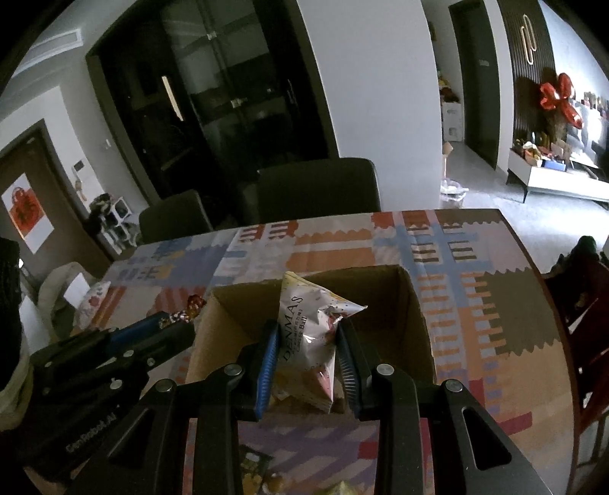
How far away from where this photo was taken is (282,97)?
1074 mm

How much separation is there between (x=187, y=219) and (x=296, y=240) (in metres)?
0.49

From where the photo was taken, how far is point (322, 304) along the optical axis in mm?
111

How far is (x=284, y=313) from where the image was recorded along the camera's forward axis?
0.376ft

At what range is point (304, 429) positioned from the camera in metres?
0.26

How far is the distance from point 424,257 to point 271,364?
1.369 ft

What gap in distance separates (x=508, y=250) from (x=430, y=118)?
3.151ft

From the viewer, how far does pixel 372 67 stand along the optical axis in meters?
0.81

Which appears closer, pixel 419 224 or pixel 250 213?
pixel 419 224

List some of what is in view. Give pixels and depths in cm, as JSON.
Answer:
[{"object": "white snack pouch", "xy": [310, 331], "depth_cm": 10.7}, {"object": "desk", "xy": [495, 305], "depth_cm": 30.6}]

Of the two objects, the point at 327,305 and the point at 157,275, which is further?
the point at 157,275

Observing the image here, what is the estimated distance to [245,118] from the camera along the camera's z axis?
1194 mm

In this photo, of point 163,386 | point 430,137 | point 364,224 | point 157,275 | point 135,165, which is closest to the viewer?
point 163,386

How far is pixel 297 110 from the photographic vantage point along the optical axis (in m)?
1.13

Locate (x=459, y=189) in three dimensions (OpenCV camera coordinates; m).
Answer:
(1.054, -0.504, 1.328)

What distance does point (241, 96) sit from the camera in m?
1.08

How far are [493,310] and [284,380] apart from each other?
0.38 meters

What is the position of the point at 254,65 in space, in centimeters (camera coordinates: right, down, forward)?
(-29.7, -109.4, 93.9)
